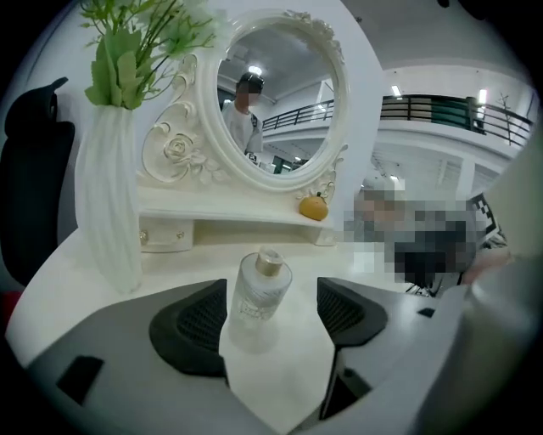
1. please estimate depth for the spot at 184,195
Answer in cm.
24.7 cm.
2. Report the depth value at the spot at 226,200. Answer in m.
0.321 m.
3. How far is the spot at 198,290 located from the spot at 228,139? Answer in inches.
12.3 in.
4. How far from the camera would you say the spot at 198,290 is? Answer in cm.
6.5 cm.
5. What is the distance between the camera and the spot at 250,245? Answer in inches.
12.8 in.
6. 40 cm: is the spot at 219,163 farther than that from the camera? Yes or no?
No.
